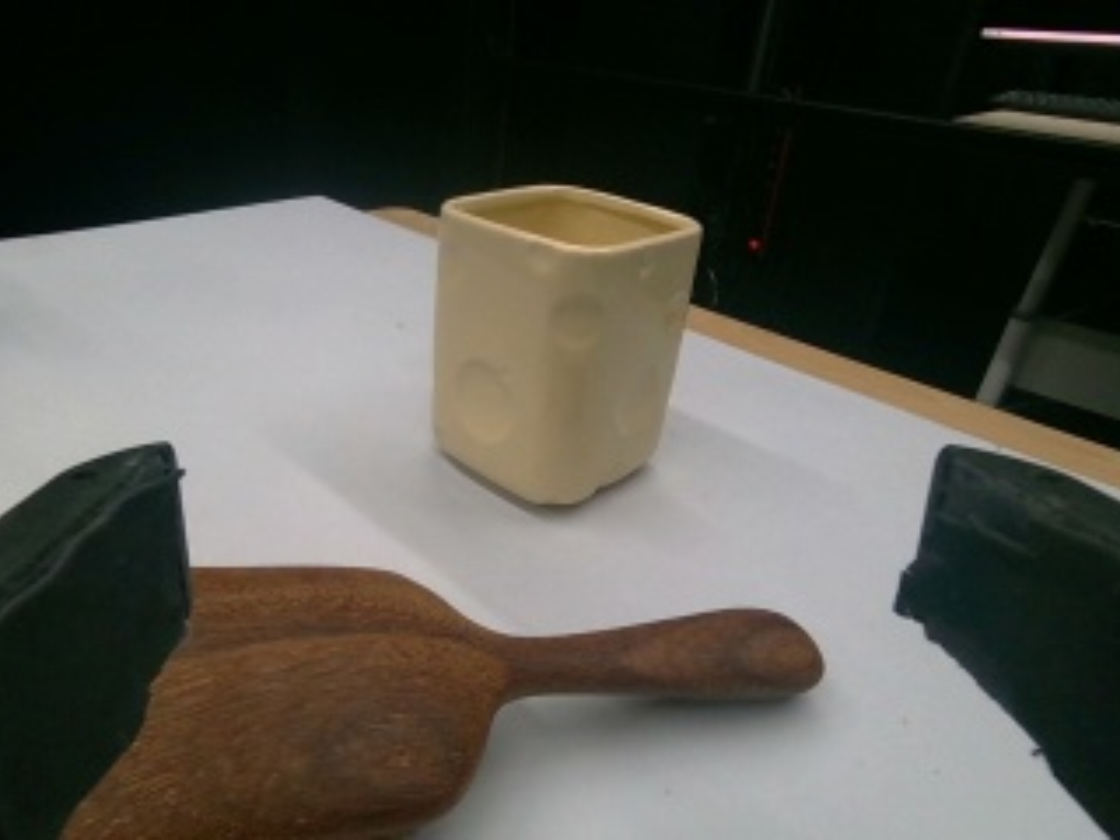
How wide is the cup where the fingers would close on it? Measure in cm.
roughly 9.7 cm
depth from camera for the cup
Measure in cm.
roughly 26.5 cm
How long would the cup be if I held it up to a ruler? Measure in cm.
roughly 13.7 cm
Estimate how far from the lens the brush is. Measure in cm.
roughly 17.5 cm
